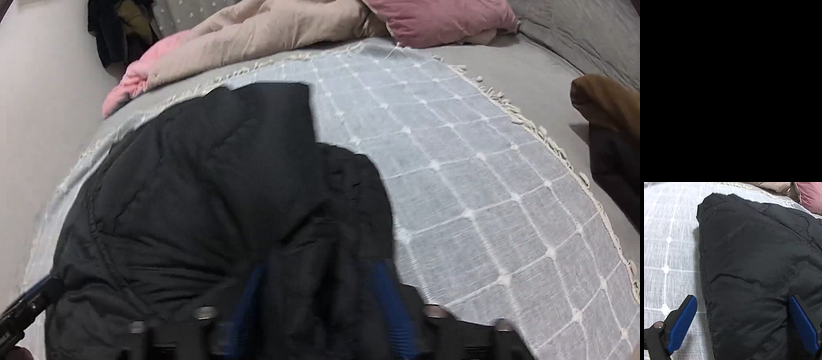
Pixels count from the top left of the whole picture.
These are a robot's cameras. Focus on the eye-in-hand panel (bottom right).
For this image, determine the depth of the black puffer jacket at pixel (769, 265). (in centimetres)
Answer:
12.4
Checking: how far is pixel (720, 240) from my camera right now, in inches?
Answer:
5.8
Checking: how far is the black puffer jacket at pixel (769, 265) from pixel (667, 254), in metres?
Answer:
0.149
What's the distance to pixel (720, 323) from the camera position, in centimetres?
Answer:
10.5
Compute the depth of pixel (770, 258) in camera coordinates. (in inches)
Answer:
5.0
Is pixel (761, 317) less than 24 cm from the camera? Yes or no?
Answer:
Yes
